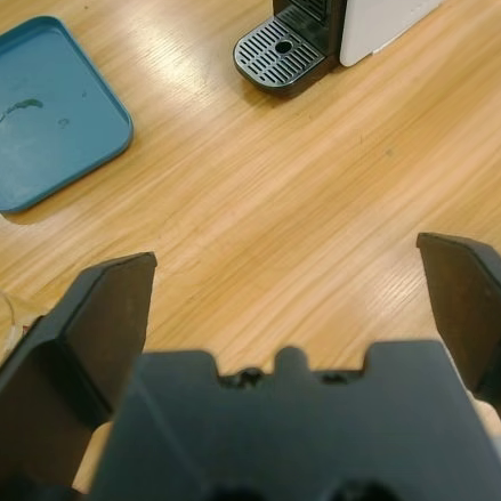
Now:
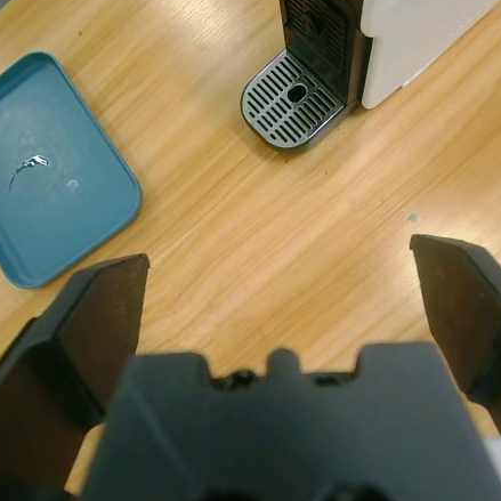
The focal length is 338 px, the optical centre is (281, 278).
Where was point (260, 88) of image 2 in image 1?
[251, 42]
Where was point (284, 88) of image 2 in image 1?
[272, 43]
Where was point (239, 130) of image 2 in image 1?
[230, 81]
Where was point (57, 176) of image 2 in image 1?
[49, 115]
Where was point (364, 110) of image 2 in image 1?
[342, 67]
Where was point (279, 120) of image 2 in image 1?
[267, 66]
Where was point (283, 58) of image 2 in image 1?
[271, 22]
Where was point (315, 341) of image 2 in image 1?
[303, 261]
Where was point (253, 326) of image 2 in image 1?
[241, 248]
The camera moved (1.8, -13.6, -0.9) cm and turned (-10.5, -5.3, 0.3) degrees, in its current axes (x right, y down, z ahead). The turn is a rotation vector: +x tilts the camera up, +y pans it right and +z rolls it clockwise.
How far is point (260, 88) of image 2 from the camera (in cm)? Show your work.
In image 1: (251, 42)
Lens distortion: small
With the camera's turn undone = (251, 42) rotated by (10.5, 5.3, -0.3) degrees = (278, -63)
Parallax in y = -63 - 88 = -151 px
Pixels from centre = -63 - 278 = -341 px
Depth = (focal length * move down - pixels from centre * move ahead) / parallax = (338 * (-13.6) - (-341) * (-0.9)) / (-151) = (-4596.8 - 306.9) / (-151) = -4903.7 / (-151) = 32.5 cm
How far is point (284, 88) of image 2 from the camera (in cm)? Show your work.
In image 1: (272, 43)
Lens distortion: small
With the camera's turn undone = (272, 43) rotated by (10.5, 5.3, -0.3) degrees = (303, -64)
Parallax in y = -64 - 88 = -152 px
Pixels from centre = -64 - 278 = -342 px
Depth = (focal length * move down - pixels from centre * move ahead) / parallax = (338 * (-13.6) - (-342) * (-0.9)) / (-152) = (-4596.8 - 307.8) / (-152) = -4904.6 / (-152) = 32.3 cm
